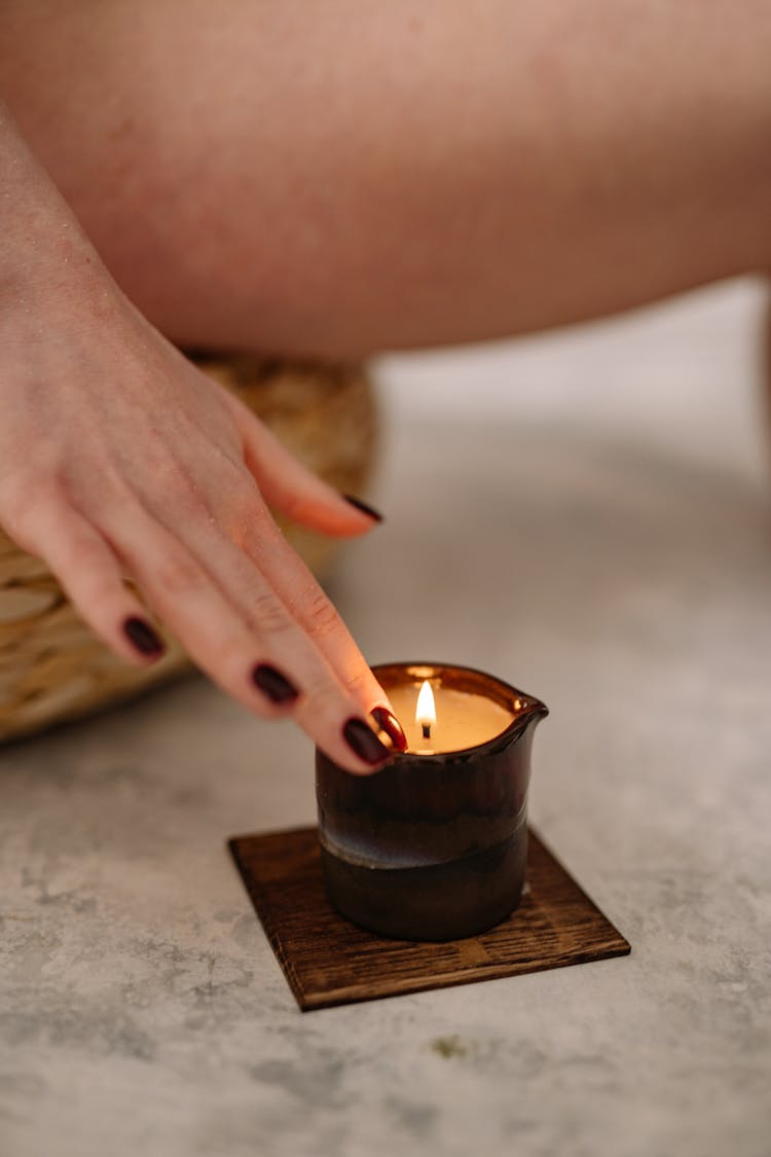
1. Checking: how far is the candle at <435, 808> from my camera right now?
20.9 inches
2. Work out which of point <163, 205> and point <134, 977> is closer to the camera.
Point <134, 977>
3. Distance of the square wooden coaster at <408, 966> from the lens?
21.3 inches
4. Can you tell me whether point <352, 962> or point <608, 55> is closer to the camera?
Point <352, 962>
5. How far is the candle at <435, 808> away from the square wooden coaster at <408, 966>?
1.9 inches
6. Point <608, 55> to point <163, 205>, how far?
6.3 inches
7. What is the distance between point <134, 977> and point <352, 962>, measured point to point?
2.5 inches
